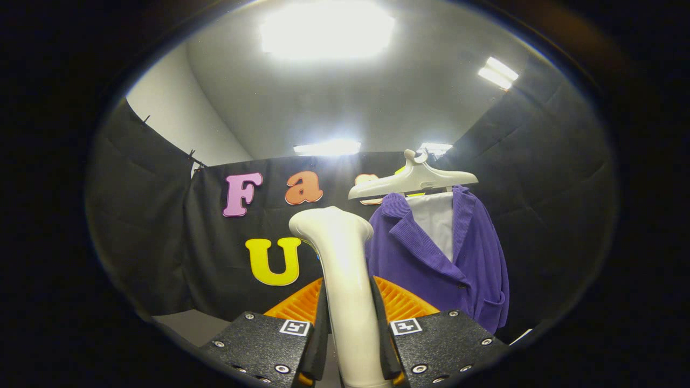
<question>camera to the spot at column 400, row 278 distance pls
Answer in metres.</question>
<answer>0.324</answer>
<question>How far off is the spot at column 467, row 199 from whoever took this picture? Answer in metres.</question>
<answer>0.377</answer>
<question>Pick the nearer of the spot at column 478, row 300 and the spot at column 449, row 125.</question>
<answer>spot at column 478, row 300</answer>
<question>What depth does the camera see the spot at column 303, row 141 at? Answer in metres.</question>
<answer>2.621</answer>
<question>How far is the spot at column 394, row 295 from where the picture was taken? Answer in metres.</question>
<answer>0.099</answer>
